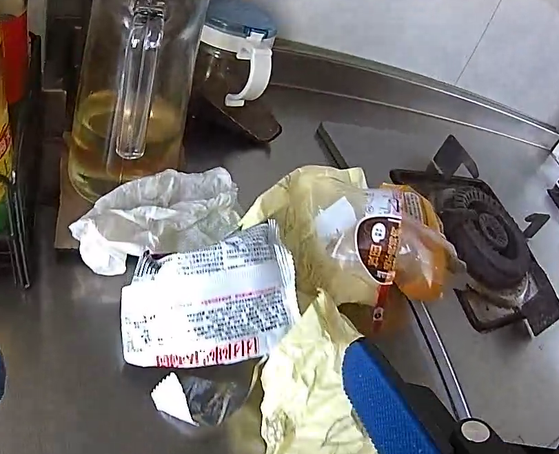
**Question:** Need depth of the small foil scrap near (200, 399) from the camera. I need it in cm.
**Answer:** 22.1 cm.

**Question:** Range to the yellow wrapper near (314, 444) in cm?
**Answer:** 18.8 cm.

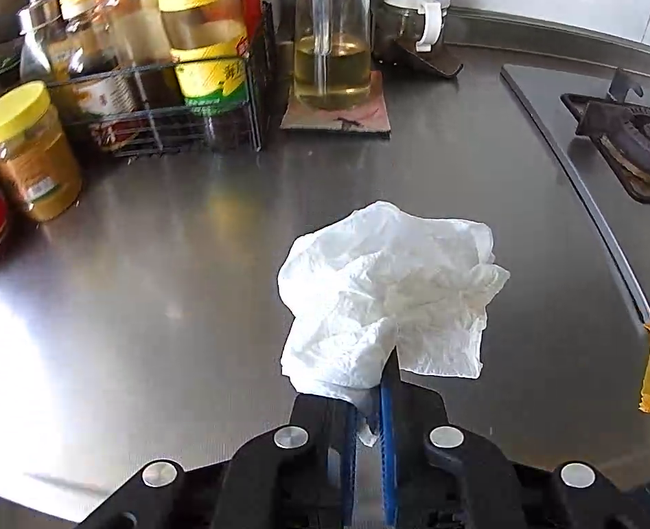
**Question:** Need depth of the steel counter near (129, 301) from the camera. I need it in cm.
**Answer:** 26.8 cm.

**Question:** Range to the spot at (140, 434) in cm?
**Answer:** 21.1 cm.

